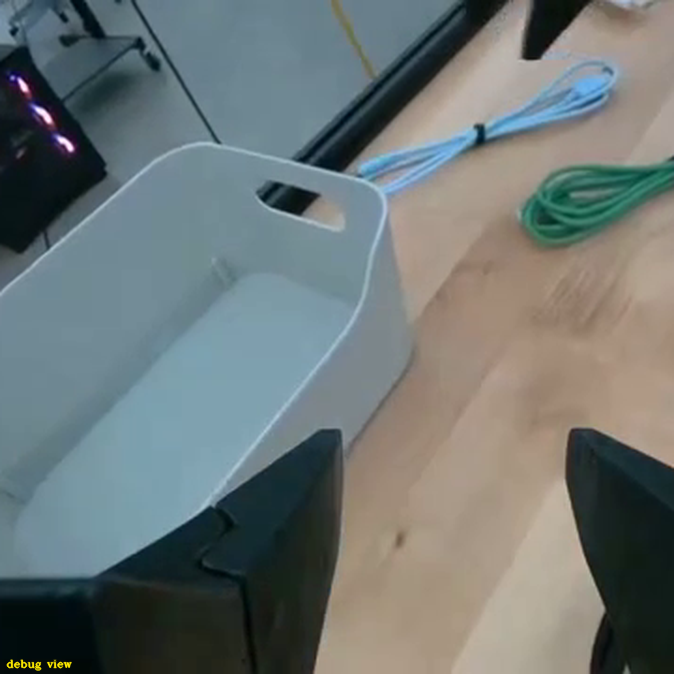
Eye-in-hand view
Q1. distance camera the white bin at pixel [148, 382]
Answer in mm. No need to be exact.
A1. 308

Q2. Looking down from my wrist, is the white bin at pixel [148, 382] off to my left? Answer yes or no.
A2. Yes.

